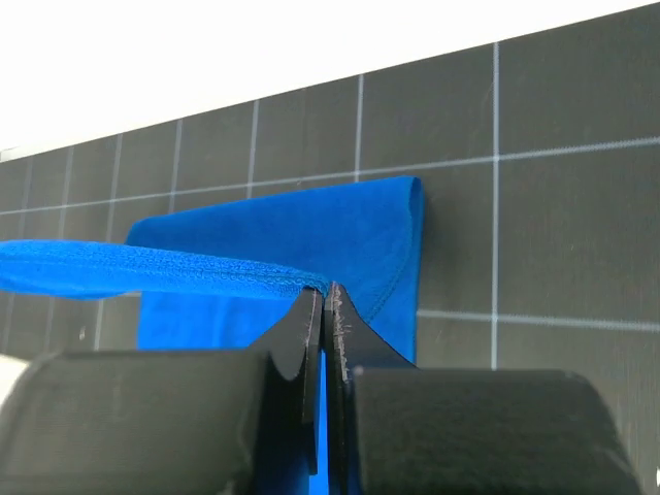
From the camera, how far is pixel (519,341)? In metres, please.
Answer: 0.255 m.
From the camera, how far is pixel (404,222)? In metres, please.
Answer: 0.287 m.
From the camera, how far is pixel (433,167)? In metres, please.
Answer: 0.295 m.
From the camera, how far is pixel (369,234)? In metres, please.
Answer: 0.297 m.
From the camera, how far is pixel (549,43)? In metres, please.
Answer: 0.267 m.
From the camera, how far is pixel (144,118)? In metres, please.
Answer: 0.463 m.
